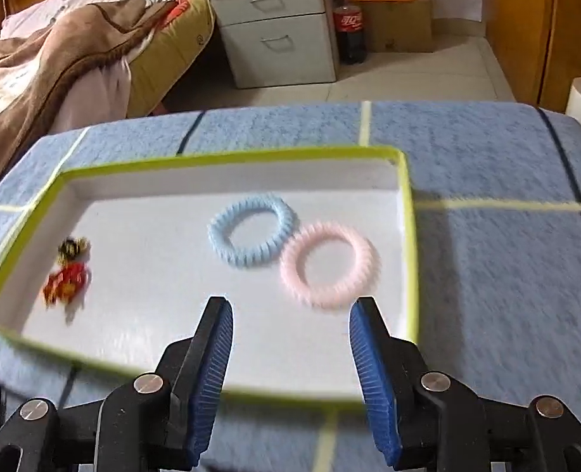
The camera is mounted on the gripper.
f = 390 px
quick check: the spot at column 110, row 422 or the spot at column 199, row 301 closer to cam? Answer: The spot at column 110, row 422.
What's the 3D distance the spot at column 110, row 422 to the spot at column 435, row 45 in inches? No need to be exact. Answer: 66 in.
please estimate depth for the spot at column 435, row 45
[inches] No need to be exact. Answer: 54 in.
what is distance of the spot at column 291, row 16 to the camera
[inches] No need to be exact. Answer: 45 in.
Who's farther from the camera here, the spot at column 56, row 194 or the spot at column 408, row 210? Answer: The spot at column 56, row 194.
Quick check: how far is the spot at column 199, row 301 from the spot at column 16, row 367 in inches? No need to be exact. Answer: 6 in.
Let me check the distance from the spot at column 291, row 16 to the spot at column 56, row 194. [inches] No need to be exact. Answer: 43 in.
